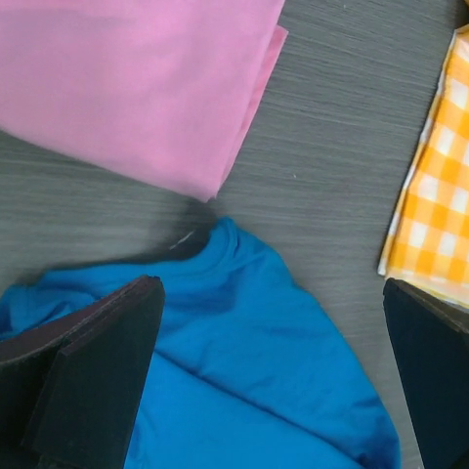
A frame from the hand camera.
Which side of the photo, top or bottom, should a crop start from so that the pink tee at x=135, y=88 disappears before the blue tee at x=252, y=382?
Top
To slide the blue tee at x=252, y=382 horizontally in the image until it touches the pink tee at x=135, y=88, which way does the blue tee at x=252, y=382 move, right or left?
Left
If you extend the line from the pink tee at x=135, y=88 through the blue tee at x=252, y=382 beyond the blue tee at x=252, y=382, does it keep heading left or right horizontally?
Right
